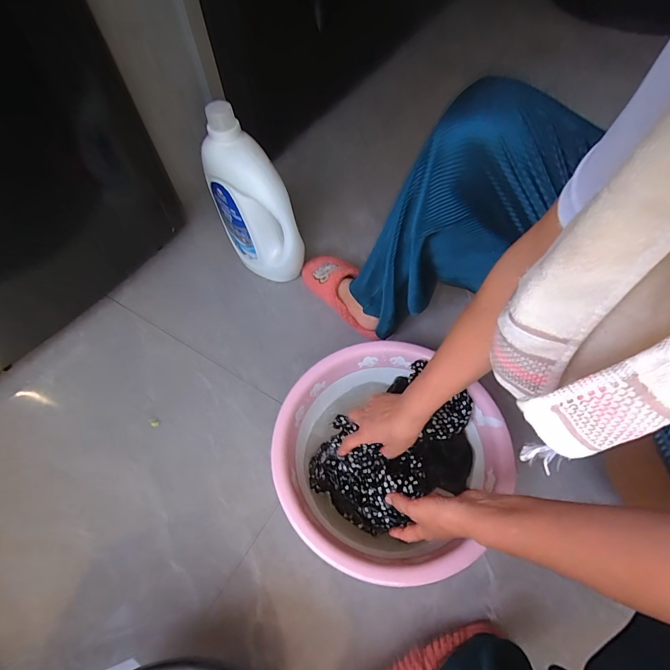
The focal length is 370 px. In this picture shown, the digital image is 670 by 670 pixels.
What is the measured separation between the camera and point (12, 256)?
1.027m

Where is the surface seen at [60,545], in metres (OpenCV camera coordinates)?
(-0.458, 0.350, 0.620)

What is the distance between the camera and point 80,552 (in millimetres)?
612

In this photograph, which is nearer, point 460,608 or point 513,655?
point 513,655

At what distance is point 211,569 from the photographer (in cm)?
60.1

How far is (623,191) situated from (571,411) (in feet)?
0.367

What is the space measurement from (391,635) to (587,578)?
37.5cm

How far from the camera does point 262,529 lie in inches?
24.62

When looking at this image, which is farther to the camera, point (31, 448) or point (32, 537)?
point (31, 448)

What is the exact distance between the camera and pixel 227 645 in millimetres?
548

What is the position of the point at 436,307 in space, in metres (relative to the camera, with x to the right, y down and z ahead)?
(0.227, -0.061, 0.828)

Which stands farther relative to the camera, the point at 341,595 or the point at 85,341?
the point at 85,341

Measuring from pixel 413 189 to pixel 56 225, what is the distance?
3.290 feet

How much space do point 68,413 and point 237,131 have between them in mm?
641

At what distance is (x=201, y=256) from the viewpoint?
0.896 meters

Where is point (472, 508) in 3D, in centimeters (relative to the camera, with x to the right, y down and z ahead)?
(14.8, 18.8, 40.2)

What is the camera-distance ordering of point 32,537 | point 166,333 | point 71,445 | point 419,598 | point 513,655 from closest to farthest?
point 513,655, point 419,598, point 32,537, point 71,445, point 166,333

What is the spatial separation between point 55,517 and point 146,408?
0.223 m

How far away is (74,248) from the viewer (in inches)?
42.70

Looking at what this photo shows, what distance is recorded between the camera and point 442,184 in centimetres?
47.6

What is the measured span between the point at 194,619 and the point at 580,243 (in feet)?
2.253

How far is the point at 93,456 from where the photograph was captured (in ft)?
2.280

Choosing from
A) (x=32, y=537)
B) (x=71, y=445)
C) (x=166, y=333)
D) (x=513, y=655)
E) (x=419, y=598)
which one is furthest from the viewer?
(x=166, y=333)
